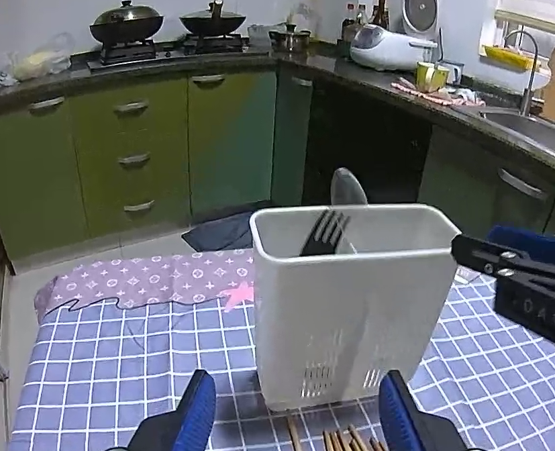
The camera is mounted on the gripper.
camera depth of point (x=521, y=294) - 0.15 m.
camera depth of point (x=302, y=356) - 0.28 m.
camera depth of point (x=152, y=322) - 0.41 m.
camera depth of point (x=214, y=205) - 1.93 m.
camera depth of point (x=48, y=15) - 1.57 m.
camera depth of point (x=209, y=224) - 1.96 m.
